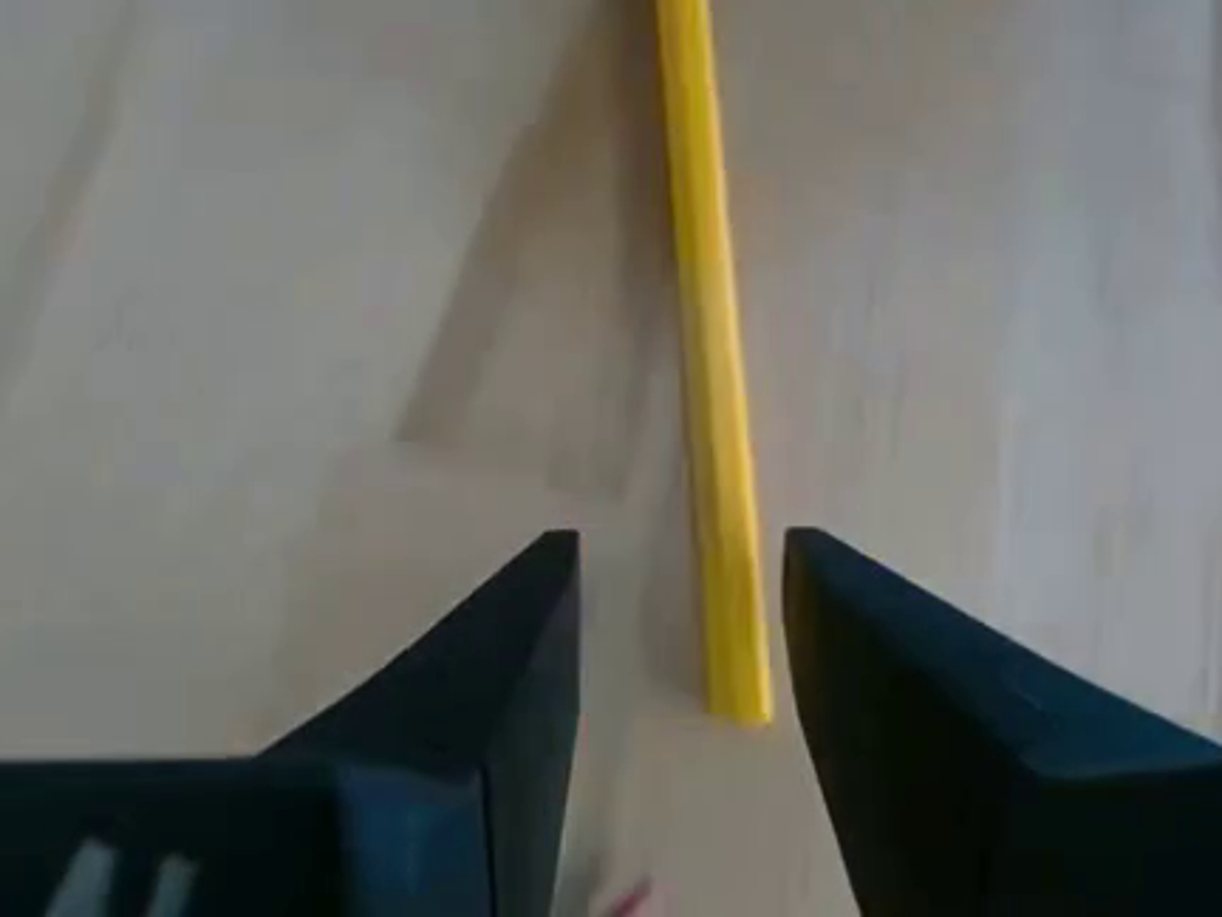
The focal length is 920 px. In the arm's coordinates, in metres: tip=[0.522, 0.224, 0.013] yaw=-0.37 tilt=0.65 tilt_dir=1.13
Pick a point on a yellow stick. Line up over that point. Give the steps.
Yellow stick: at (736, 646)
Spot straight below the gripper: (688, 570)
Gap right in the image ≈ 0.006 m
Gap up in the image ≈ -0.008 m
Image right, in the arm's axes = (cos(yaw), sin(yaw)) = (cos(-0.37), sin(-0.37)) = (0.932, -0.362)
Image up, in the arm's axes = (-sin(yaw), cos(yaw)) = (0.362, 0.932)
Move = gap right × image right + gap up × image up = 0.006 × (0.932, -0.362) + (-0.008) × (0.362, 0.932) = (0.003, -0.010) m
New position = tip + move = (0.522, 0.224) + (0.003, -0.010) = (0.525, 0.214) m
Distance to move = √(0.003² + (-0.010)²) = 0.010 m
Lined up to begin with (within 0.02 m)? 0.010 < 0.02, so yes
